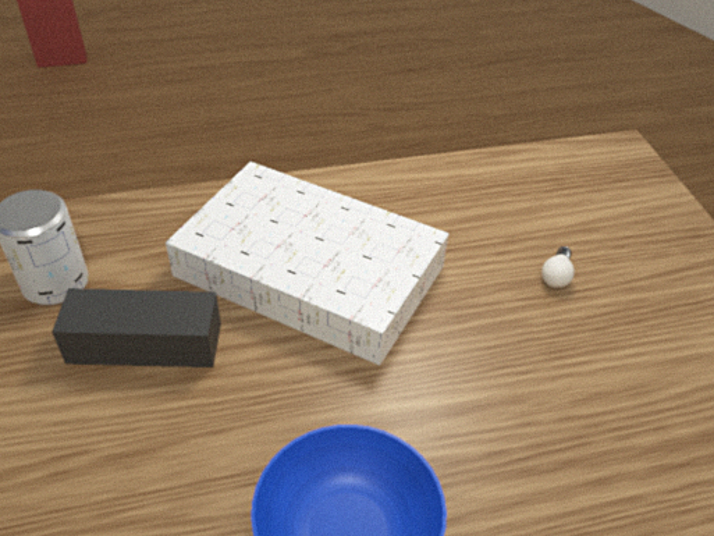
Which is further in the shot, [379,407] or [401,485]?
[379,407]

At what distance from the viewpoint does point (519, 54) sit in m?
2.796

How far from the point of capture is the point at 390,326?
29.78 inches

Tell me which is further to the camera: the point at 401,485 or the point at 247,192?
the point at 247,192

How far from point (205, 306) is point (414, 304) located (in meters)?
0.227

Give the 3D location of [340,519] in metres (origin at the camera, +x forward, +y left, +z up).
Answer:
(0.647, 0.015, -0.224)

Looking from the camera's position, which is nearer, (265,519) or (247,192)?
(265,519)

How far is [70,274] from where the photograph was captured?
0.807m

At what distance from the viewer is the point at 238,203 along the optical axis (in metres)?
0.872

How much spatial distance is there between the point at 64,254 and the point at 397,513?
44.1 centimetres

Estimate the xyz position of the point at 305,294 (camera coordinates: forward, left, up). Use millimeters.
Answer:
(772, 54, -28)

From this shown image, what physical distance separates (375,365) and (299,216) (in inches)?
7.94

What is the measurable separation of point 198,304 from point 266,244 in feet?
0.364

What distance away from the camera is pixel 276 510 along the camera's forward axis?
634 millimetres

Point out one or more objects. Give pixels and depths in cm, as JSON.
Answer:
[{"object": "block", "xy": [138, 327], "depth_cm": 73.3}, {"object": "bowl", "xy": [348, 515], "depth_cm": 65.0}, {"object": "box", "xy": [311, 259], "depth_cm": 80.9}, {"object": "bulb", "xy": [558, 269], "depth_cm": 84.1}]

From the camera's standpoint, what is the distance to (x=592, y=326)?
32.45 inches

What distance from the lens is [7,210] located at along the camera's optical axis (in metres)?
0.767

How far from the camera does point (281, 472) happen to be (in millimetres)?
649
